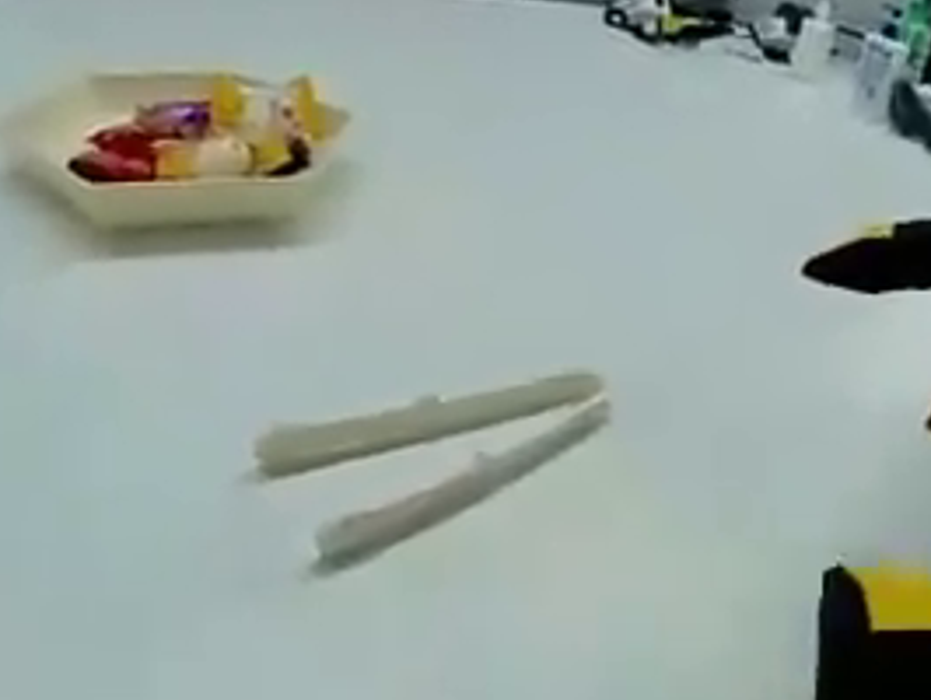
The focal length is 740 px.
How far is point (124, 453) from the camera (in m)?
0.236
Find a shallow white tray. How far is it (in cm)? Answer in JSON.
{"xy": [50, 127], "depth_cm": 43.5}
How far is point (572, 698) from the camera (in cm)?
17.6
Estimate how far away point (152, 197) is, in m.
0.347
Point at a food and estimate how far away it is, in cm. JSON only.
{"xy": [215, 145], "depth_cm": 38.1}
